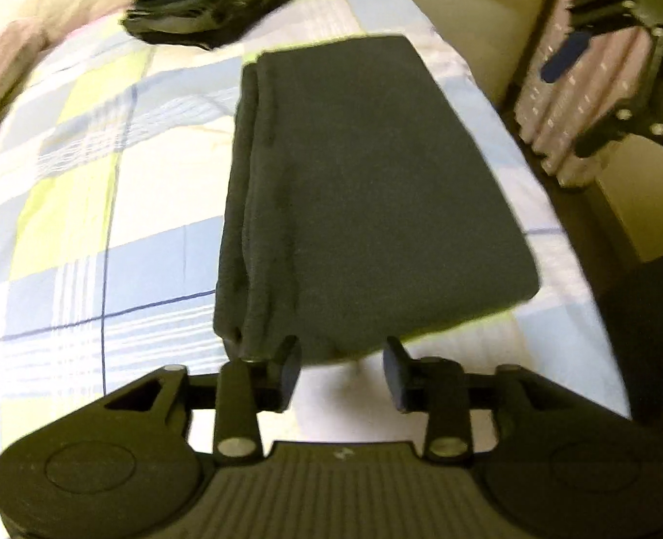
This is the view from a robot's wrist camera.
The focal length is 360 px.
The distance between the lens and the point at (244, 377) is 9.1 cm.
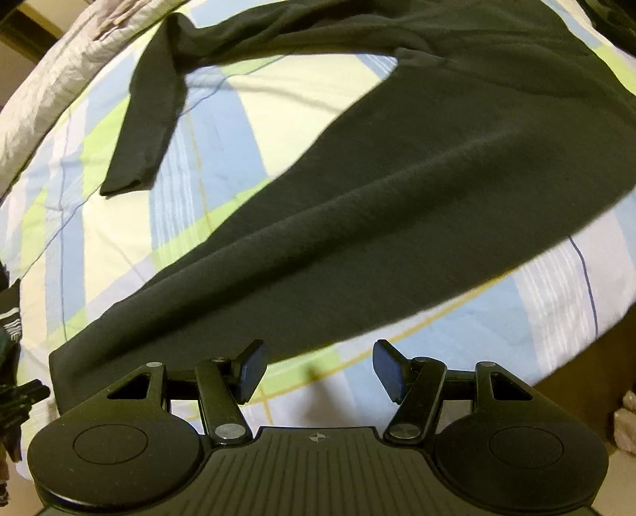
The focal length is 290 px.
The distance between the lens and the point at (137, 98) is 28.1 cm.
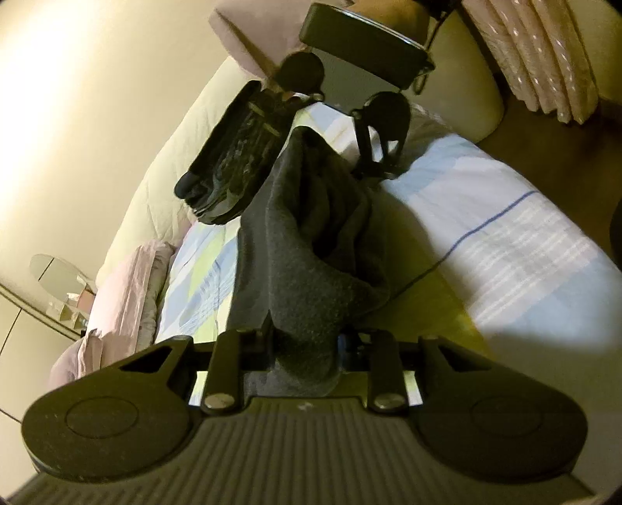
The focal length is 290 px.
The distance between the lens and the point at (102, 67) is 70.8 cm.
